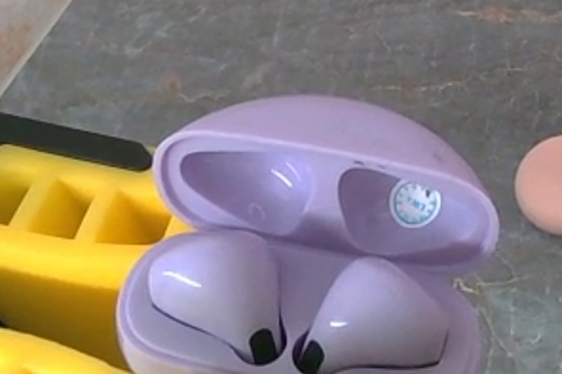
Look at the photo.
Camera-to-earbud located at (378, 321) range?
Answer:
9.1 centimeters
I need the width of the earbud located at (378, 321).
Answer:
1.6 centimeters
